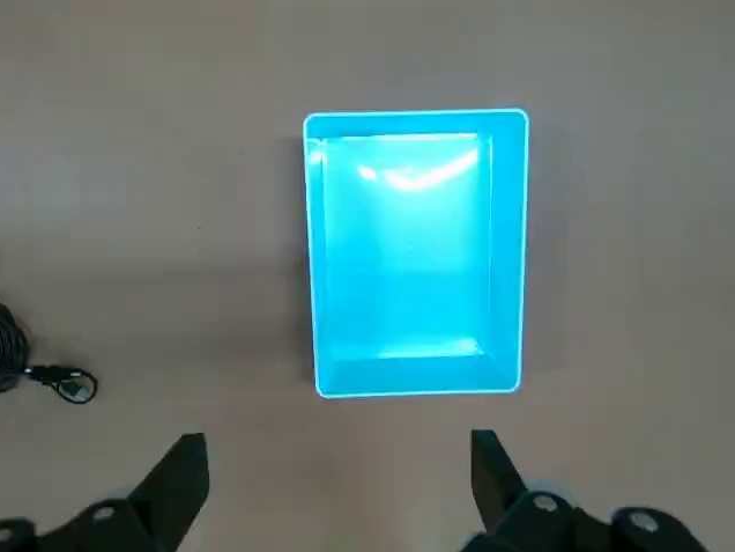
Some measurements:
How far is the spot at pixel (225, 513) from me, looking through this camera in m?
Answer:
around 0.659 m
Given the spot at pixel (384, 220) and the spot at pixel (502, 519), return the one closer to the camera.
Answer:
the spot at pixel (502, 519)
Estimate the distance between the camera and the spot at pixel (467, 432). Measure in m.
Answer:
around 0.640 m
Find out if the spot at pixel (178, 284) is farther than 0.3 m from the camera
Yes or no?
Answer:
yes
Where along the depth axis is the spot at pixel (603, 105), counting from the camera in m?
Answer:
around 0.565 m
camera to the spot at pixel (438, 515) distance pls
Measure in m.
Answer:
around 0.661 m
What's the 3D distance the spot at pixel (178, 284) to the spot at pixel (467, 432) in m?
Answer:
around 0.453 m
